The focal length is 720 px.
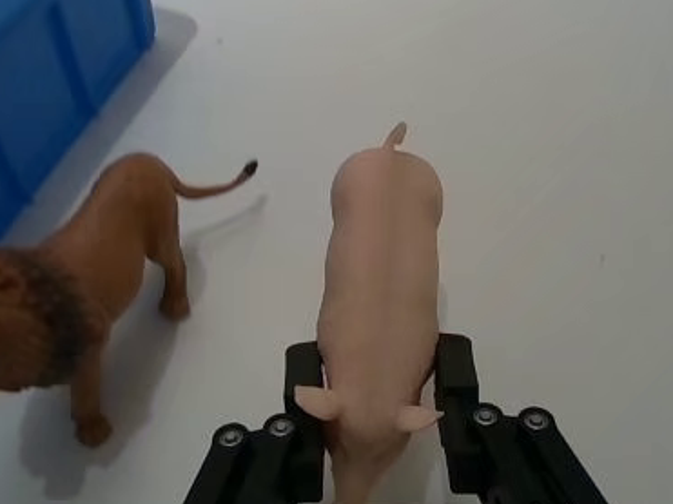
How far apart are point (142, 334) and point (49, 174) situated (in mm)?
79

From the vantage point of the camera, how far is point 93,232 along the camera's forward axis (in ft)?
0.605

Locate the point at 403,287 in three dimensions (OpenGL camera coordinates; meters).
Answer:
(0.016, -0.008, -0.168)

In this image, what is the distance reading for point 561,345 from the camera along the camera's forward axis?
22.5 cm

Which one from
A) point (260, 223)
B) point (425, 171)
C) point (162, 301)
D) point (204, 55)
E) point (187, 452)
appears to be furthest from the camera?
point (204, 55)

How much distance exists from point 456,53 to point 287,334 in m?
0.159

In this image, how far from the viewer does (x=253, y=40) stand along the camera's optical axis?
12.39 inches

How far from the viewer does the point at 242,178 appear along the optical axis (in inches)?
9.83

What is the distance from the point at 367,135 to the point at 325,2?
0.093 metres

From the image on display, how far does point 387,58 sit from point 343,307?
0.568 feet

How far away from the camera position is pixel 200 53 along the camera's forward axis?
1.012 feet

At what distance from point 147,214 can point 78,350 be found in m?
0.046

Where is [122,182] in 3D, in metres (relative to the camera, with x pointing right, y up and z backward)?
(-0.058, 0.019, -0.195)

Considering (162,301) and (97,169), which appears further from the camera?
(97,169)

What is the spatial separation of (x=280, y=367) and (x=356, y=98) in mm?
125

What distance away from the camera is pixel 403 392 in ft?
0.529

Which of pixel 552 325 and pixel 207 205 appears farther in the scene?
pixel 207 205

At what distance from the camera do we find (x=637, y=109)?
29.0 cm

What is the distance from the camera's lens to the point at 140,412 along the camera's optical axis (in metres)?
0.209

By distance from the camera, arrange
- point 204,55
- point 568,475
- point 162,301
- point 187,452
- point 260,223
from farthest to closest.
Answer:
point 204,55, point 260,223, point 162,301, point 187,452, point 568,475

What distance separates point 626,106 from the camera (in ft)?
0.958

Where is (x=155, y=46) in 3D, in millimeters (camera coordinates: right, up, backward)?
(-80, 91, -310)
